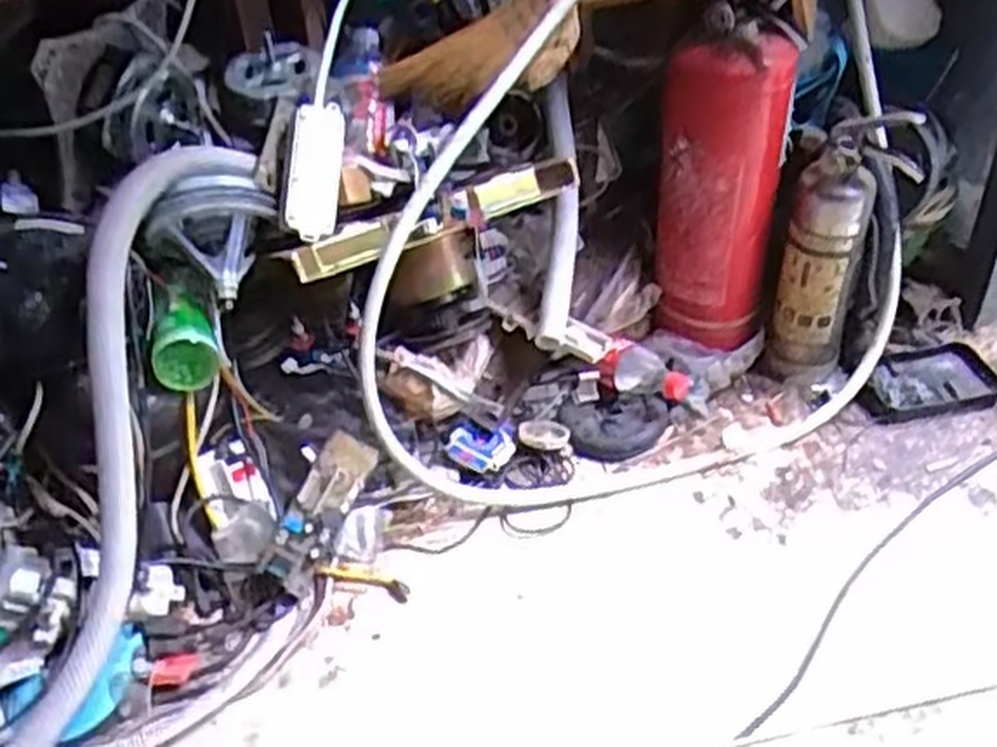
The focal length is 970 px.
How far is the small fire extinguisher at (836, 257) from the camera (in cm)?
119.4
